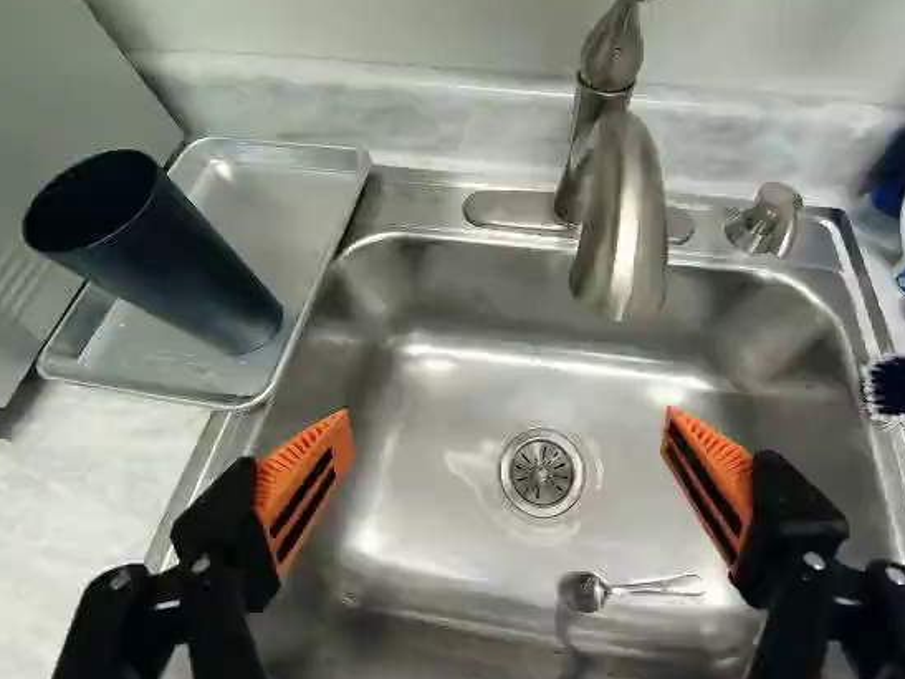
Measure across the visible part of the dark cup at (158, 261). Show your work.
Real span ≈ 8.2 cm
Edge pixels: (134, 304), (191, 204)
Span in pixels = √((191 − 134)² + (304 − 204)²) = 115 px
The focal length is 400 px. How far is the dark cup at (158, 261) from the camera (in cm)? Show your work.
Depth = focal length × real span ÷ span in pixels = 400 × 8.2 ÷ 115 = 28.5 cm
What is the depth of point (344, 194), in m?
0.468
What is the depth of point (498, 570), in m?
0.482
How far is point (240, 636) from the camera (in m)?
0.088
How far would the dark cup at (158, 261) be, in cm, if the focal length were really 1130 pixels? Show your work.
Depth = focal length × real span ÷ span in pixels = 1130 × 8.2 ÷ 115 = 80.6 cm
